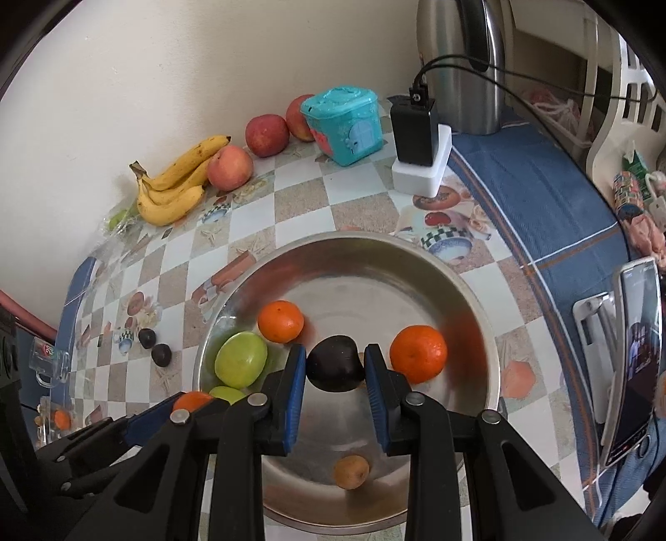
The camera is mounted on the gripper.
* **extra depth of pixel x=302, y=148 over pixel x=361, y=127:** 3.8 inches.
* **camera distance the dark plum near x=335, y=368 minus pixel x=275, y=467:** -1.9 inches.
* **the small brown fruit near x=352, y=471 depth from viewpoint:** 5.4 inches.
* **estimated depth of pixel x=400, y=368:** 6.2 inches.
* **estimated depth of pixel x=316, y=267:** 8.9 inches.
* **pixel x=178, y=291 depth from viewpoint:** 11.4 inches.
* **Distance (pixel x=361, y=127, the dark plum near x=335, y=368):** 10.6 inches.
